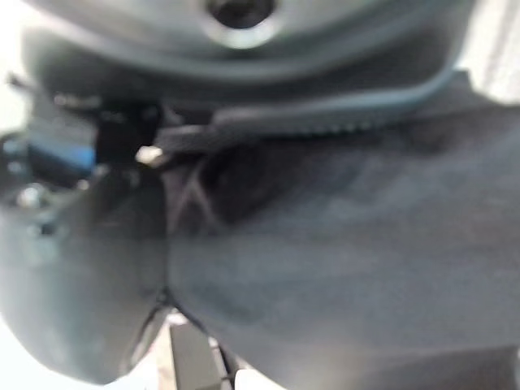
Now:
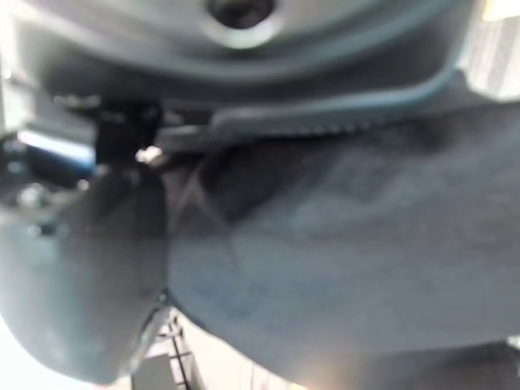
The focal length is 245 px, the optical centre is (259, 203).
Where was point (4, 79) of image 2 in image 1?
moved
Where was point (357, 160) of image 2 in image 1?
moved
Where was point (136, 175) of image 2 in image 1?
on the gripper
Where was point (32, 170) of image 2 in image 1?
on the gripper
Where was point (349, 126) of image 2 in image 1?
on the gripper
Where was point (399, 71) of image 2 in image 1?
on the gripper
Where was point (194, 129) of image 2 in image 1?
on the gripper
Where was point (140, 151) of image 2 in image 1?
on the gripper
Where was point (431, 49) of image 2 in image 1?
on the gripper
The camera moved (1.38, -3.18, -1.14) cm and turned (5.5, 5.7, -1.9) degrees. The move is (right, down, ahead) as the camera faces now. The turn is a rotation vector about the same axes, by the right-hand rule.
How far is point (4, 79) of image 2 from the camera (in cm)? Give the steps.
In image 1: it moved, so can't triangulate
Depth by eye ≈ 5.3 cm
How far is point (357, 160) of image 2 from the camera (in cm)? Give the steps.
In image 1: it moved, so can't triangulate
Depth by eye ≈ 8.6 cm
